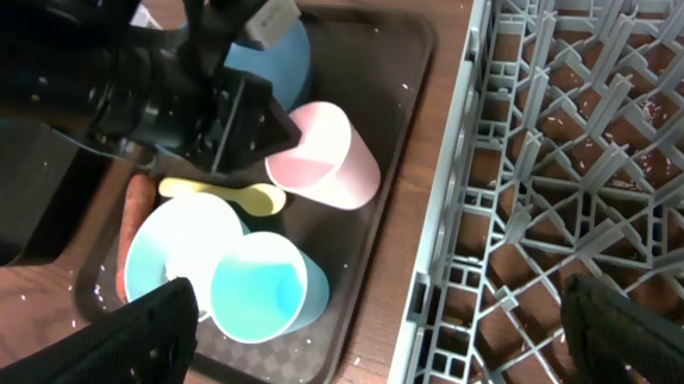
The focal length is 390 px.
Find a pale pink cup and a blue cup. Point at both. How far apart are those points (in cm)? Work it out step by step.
Pale pink cup: pixel (325, 170), depth ≈ 31.9 cm
Blue cup: pixel (270, 287), depth ≈ 34.2 cm
Offset across the image ≈ 11.6 cm
Depth offset = 34.2 - 31.9 = 2.3 cm
Distance = √(offset across the image² + depth offset²) = √(11.6² + 2.3²) = 11.8 cm
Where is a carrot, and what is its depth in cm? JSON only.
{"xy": [140, 189], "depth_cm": 40.7}
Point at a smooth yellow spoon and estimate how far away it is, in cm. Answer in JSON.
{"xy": [262, 199], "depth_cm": 38.5}
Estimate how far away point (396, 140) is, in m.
0.386
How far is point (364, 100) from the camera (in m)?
0.414
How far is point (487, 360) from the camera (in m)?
0.296
